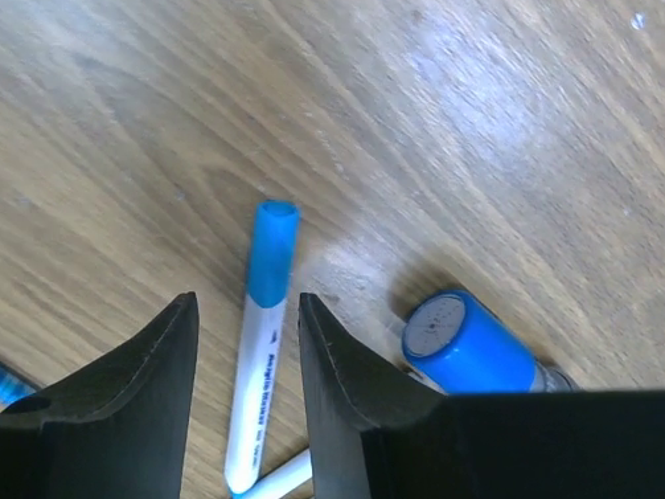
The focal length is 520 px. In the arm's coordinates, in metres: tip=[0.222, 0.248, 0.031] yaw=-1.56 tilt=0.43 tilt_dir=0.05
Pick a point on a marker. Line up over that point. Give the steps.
Marker: pixel (278, 217)
Spot straight below the gripper: (248, 285)
Offset right in the image ≈ 0.009 m
Offset up in the image ≈ 0.024 m
Image right, in the arm's axes = (cos(yaw), sin(yaw)) = (cos(-1.56), sin(-1.56)) = (0.011, -1.000)
Image up, in the arm's axes = (-sin(yaw), cos(yaw)) = (1.000, 0.011)
Move = offset right × image right + offset up × image up = 0.009 × (0.011, -1.000) + 0.024 × (1.000, 0.011) = (0.024, -0.009) m
Goal = tip + move = (0.222, 0.248) + (0.024, -0.009) = (0.246, 0.239) m
Length of the move = √(0.024² + (-0.009)²) = 0.026 m
Lined up already (within 0.02 m)? 0.026 ≥ 0.02, so no
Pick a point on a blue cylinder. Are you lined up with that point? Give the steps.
Blue cylinder: pixel (456, 343)
Spot straight below the gripper: (248, 285)
Offset right in the image ≈ 0.060 m
Offset up in the image ≈ -0.009 m
Image right, in the arm's axes = (cos(yaw), sin(yaw)) = (cos(-1.56), sin(-1.56)) = (0.011, -1.000)
Image up, in the arm's axes = (-sin(yaw), cos(yaw)) = (1.000, 0.011)
Move = offset right × image right + offset up × image up = 0.060 × (0.011, -1.000) + (-0.009) × (1.000, 0.011) = (-0.008, -0.060) m
Goal = tip + move = (0.222, 0.248) + (-0.008, -0.060) = (0.214, 0.188) m
Length of the move = √((-0.008)² + (-0.060)²) = 0.061 m
Lined up (within 0.02 m)? 0.061 ≥ 0.02, so no
